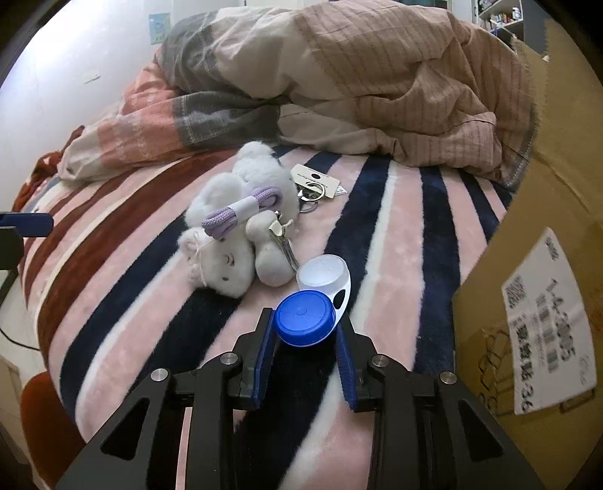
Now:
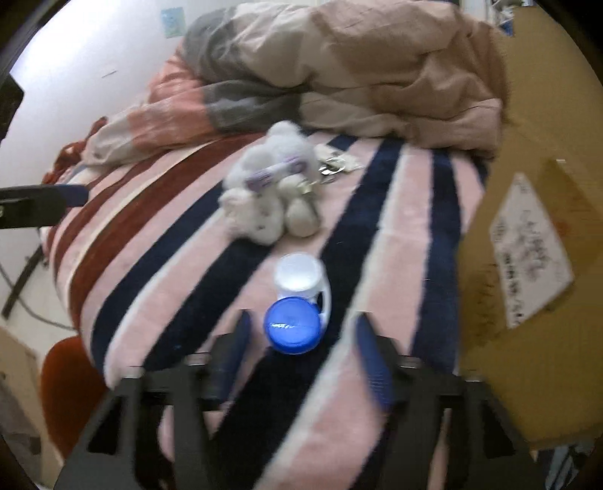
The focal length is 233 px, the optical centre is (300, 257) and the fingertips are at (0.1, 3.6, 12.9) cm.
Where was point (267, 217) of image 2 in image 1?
[232, 266]
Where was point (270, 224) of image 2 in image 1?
[236, 275]
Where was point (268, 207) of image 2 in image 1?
[234, 253]
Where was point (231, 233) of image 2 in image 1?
[193, 283]
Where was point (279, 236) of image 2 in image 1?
[249, 287]
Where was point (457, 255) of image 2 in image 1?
[454, 302]
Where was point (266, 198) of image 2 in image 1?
[231, 242]
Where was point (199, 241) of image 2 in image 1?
[160, 287]
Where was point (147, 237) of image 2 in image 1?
[106, 278]
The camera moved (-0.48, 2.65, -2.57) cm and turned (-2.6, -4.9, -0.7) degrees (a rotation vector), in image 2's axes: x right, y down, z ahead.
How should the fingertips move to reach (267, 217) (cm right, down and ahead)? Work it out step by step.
In image 1: (232, 266)
Lens distortion: small
With the camera's turn undone = (232, 266) rotated by (2.6, 4.9, 0.7) degrees = (253, 255)
Disparity in y = 255 - 217 = 38 px
Pixels from centre = 255 - 257 = -2 px
Depth = (focal length * move down - pixels from centre * move ahead) / disparity = (233 * 2.65 - (-2) * (-2.57)) / 38 = (617.45 - 5.14) / 38 = 612.31 / 38 = 16.1 cm
Right of the camera = (x - centre x) * depth / focal length = (267 - 300) * 16.1 / 233 = -2.3 cm
Down from the camera = (y - centre y) * depth / focal length = (217 - 257) * 16.1 / 233 = -2.8 cm
Offset = (right, down, depth) - fingertips = (-2.3, -2.8, 16.1) - (0.1, 3.6, 12.9) = (-2.4, -6.4, 3.2) cm
Between the fingers? no
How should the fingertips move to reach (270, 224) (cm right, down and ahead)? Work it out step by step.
In image 1: (236, 275)
Lens distortion: small
With the camera's turn undone = (236, 275) rotated by (2.6, 4.9, 0.7) degrees = (257, 263)
Disparity in y = 263 - 224 = 39 px
Pixels from centre = 263 - 257 = 6 px
Depth = (focal length * move down - pixels from centre * move ahead) / disparity = (233 * 2.65 - 6 * (-2.57)) / 39 = (617.45 - (-15.42)) / 39 = 632.87 / 39 = 16.2 cm
Right of the camera = (x - centre x) * depth / focal length = (270 - 300) * 16.2 / 233 = -2.1 cm
Down from the camera = (y - centre y) * depth / focal length = (224 - 257) * 16.2 / 233 = -2.3 cm
Offset = (right, down, depth) - fingertips = (-2.1, -2.3, 16.2) - (0.1, 3.6, 12.9) = (-2.2, -5.9, 3.3) cm
Between the fingers? no
